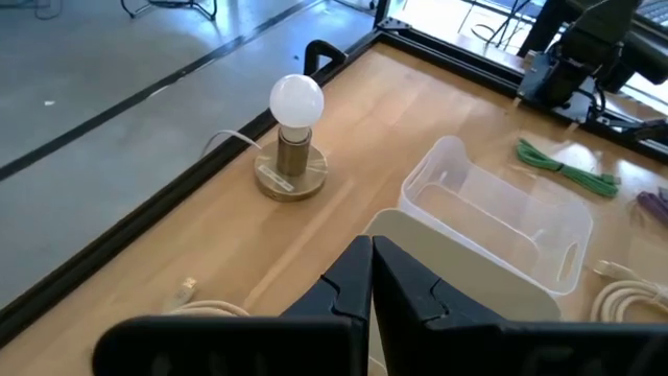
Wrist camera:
<question>Give the depth of the point at (193, 41) relative to the camera.
Options: 1.08 m | 3.07 m | 2.17 m | 1.53 m</question>
<answer>2.17 m</answer>
<question>Give the depth of the point at (147, 45) relative to the camera.
Options: 6.91 m | 2.08 m | 3.79 m | 1.14 m</question>
<answer>2.08 m</answer>
<question>Give the depth of the point at (39, 294) relative to the camera.
Options: 0.32 m | 0.18 m</question>
<answer>0.32 m</answer>
<question>Give the depth of the point at (195, 53) relative to the camera.
Options: 2.09 m | 3.44 m</question>
<answer>2.09 m</answer>
<question>Give the depth of the point at (413, 276) relative to the camera.
Options: 0.08 m | 0.29 m | 0.19 m | 0.12 m</question>
<answer>0.08 m</answer>
<question>Give the depth of the point at (285, 34) relative to the camera.
Options: 5.02 m | 2.37 m</question>
<answer>2.37 m</answer>
<question>what is distance of the point at (210, 72) to the camera
Options: 1.09 m | 3.62 m | 1.99 m | 0.60 m</question>
<answer>1.99 m</answer>
<question>Distance, the point at (285, 34) to the point at (195, 53)?
Options: 1.36 m | 0.64 m | 2.92 m</question>
<answer>0.64 m</answer>
